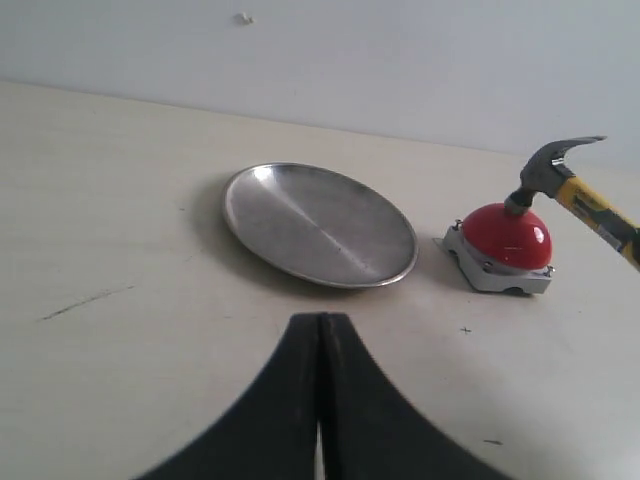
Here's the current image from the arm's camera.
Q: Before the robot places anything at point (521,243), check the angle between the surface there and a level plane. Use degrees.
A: 53
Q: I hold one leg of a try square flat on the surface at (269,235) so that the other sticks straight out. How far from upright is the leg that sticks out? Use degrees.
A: 8
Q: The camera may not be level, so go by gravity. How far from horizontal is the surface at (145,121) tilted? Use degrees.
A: 0
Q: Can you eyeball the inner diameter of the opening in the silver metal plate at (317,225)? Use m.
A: 0.186
